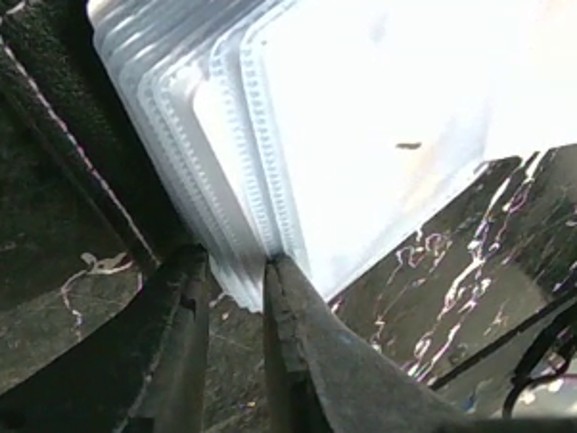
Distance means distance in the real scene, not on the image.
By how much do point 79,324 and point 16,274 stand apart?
27mm

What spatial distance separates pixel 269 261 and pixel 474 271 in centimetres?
18.8

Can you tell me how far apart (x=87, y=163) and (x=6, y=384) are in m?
0.059

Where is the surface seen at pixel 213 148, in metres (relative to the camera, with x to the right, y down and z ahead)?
(-0.010, -0.009, 0.108)

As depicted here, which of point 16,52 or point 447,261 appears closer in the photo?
point 16,52

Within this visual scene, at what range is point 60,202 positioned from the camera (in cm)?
12.5

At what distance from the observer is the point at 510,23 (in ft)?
0.428

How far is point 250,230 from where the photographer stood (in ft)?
0.427

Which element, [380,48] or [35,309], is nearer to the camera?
[380,48]

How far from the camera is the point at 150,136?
102mm

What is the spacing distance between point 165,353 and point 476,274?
0.233 metres

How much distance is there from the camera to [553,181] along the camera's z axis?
293 millimetres

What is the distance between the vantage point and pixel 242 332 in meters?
0.207

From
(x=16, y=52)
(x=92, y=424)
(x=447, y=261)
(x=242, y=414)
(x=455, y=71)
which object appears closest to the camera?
(x=92, y=424)

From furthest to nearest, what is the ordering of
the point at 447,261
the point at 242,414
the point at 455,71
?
the point at 447,261 > the point at 242,414 > the point at 455,71

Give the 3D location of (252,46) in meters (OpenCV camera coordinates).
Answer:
(-0.004, -0.020, 0.096)

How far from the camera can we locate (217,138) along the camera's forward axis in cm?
10.7

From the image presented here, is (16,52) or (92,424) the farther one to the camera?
(16,52)

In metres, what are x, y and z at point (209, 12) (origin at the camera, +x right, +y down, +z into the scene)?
(-0.009, -0.023, 0.094)

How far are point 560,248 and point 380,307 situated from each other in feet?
0.476

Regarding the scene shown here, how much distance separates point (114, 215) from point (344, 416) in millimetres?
64

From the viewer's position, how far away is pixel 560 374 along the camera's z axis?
0.583 meters

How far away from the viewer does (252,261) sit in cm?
13.9
